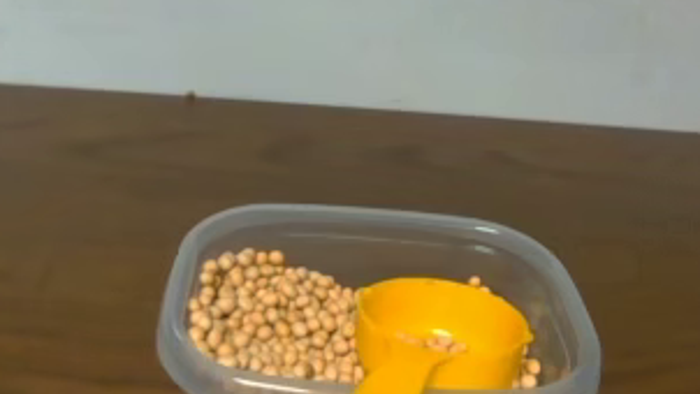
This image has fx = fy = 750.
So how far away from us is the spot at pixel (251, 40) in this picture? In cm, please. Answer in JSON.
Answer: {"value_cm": 58.9}
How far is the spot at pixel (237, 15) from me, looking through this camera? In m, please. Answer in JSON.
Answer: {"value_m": 0.578}
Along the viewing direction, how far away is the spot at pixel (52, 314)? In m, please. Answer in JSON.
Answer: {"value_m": 0.360}
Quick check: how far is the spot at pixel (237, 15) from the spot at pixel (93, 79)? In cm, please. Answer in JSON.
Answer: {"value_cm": 12.7}
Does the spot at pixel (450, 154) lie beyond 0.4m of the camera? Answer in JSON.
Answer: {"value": true}
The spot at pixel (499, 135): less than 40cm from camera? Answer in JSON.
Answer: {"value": false}
